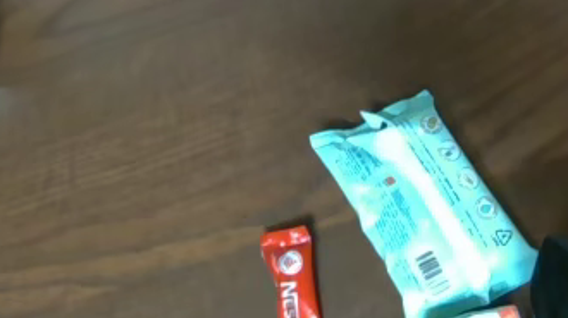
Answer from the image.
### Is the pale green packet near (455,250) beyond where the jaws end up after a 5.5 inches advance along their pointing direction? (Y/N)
Y

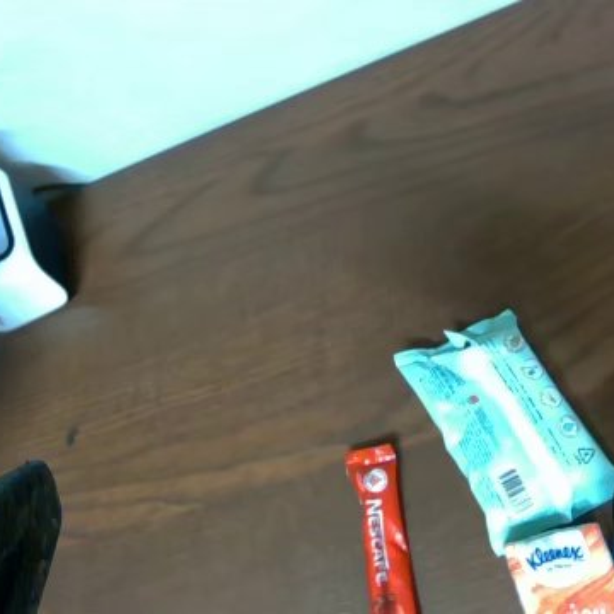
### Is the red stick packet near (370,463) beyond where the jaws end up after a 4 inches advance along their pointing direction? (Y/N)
Y

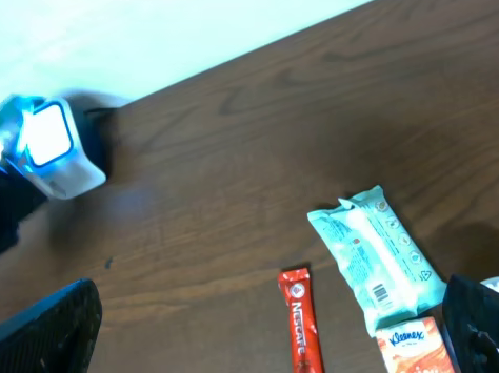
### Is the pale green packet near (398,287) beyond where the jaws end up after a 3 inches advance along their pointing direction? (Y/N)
Y

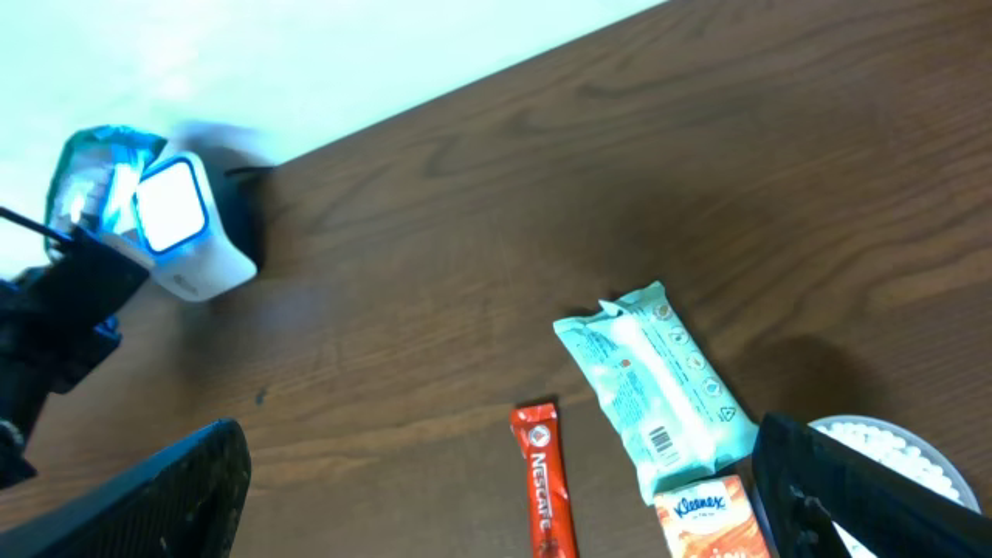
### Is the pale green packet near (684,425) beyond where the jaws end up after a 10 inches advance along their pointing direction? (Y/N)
N

